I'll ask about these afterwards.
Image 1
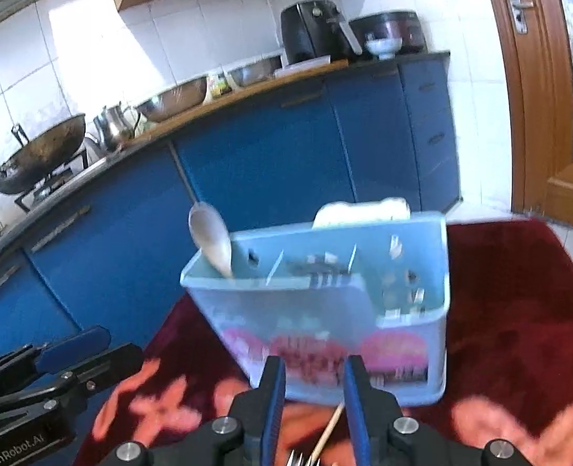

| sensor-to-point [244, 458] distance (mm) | 61 |
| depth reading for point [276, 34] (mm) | 1260 |
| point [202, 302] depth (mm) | 243 |
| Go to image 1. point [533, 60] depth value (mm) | 870 |
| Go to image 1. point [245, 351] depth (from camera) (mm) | 255 |
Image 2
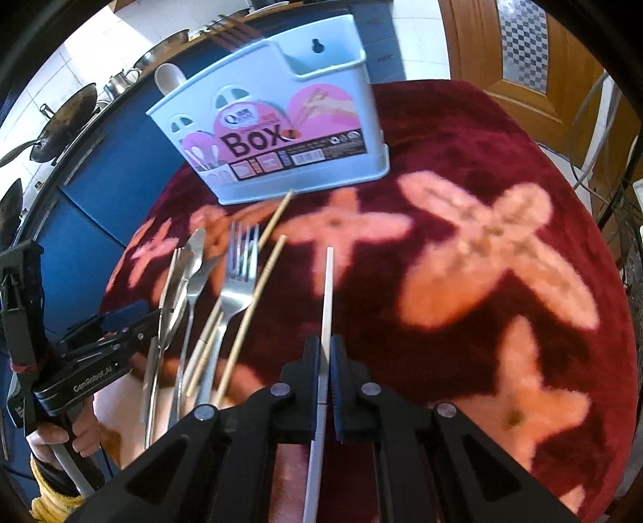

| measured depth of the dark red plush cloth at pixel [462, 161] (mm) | 181 |
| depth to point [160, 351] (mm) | 168 |
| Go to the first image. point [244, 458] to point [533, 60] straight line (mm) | 1496 |
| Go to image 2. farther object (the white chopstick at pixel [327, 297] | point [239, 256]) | point [239, 256] |
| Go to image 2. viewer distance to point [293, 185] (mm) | 214 |
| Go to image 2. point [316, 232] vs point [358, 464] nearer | point [358, 464] |
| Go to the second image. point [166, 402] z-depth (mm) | 145 |
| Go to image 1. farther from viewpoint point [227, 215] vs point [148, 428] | point [227, 215] |
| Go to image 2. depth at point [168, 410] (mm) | 141 |
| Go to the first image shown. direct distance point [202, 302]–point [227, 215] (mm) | 537 |
